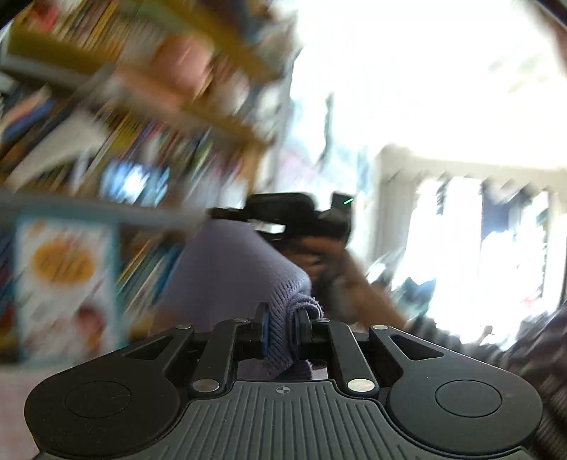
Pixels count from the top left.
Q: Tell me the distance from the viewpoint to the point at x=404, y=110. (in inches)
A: 99.2in.
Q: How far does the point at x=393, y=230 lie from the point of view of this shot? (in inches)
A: 141.0in.
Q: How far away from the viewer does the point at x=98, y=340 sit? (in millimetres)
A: 401mm.
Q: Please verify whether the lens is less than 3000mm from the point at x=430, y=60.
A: Yes.
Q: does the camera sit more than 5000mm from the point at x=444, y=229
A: No.
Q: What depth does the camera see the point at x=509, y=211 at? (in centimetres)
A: 246.5cm.
